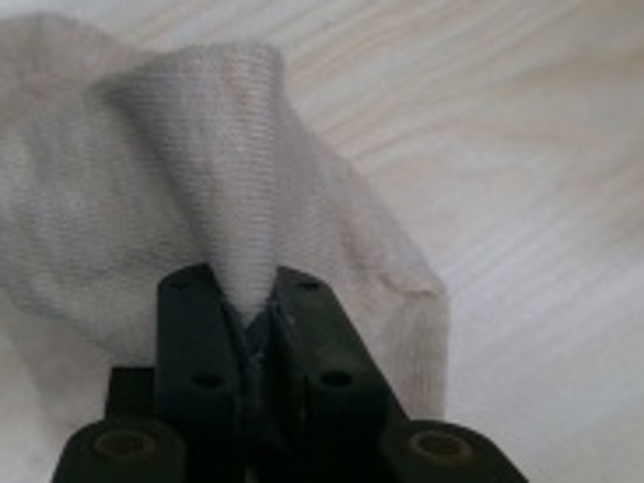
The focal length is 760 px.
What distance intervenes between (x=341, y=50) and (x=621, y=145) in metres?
0.079

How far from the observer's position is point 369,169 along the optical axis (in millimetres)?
206

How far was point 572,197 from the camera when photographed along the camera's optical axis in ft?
0.717

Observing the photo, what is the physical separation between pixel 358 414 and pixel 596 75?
0.539ft

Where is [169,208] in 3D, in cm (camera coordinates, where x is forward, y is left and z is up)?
(11.8, 2.4, 0.5)

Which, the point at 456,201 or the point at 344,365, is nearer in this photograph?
the point at 344,365

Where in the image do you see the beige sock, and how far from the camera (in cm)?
(131,204), 12.0 cm

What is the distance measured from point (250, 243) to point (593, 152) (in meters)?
0.140

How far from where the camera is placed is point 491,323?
21.7 cm

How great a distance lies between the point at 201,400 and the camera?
7.9cm

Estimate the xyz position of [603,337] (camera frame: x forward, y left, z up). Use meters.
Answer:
(0.224, -0.075, -0.027)

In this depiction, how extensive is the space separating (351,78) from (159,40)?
0.050 meters

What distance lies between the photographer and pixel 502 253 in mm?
216

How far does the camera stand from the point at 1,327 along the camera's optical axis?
0.188 metres

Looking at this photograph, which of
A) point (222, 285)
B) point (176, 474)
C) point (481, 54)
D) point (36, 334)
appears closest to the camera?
point (176, 474)

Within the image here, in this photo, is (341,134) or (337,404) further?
(341,134)

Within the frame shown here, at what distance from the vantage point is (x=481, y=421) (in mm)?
218

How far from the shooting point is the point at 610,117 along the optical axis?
0.719ft
